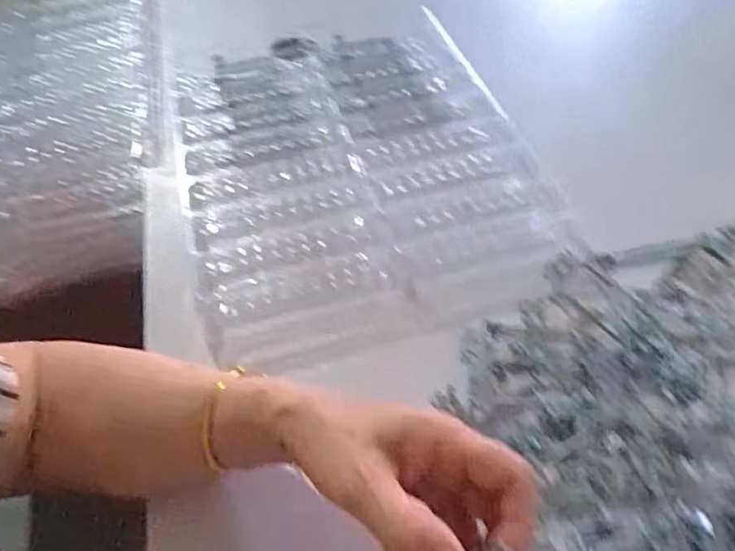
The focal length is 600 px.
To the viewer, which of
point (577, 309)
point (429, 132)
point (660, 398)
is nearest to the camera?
point (660, 398)

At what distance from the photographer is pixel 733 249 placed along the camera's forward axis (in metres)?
0.494

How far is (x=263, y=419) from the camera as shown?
34.4cm

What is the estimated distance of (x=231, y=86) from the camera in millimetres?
683

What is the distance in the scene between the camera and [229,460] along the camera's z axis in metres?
0.367

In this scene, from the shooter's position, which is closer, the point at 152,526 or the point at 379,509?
the point at 379,509

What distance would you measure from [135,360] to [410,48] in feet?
1.648

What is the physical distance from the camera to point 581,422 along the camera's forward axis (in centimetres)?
41.0

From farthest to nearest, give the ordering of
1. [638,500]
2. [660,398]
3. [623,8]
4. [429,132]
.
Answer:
[623,8] > [429,132] > [660,398] > [638,500]

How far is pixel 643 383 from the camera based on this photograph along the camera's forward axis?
0.429 m

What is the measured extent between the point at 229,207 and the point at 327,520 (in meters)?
0.303

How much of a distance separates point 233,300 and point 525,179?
0.296 m

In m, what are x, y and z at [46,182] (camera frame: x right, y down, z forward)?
(-0.356, -0.103, 0.664)

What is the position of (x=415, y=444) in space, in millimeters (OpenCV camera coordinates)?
(25, 86, 303)

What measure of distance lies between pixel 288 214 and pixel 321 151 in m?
0.094

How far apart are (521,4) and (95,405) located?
0.945m

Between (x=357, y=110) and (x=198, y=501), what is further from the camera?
(x=357, y=110)

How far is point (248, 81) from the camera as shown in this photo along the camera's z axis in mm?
698

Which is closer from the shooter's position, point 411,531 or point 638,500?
point 411,531

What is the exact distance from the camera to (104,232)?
27.47 inches

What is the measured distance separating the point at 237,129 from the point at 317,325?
0.906 feet

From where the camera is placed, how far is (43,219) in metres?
0.683

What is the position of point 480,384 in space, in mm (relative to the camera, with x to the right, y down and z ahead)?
(83, 80, 438)
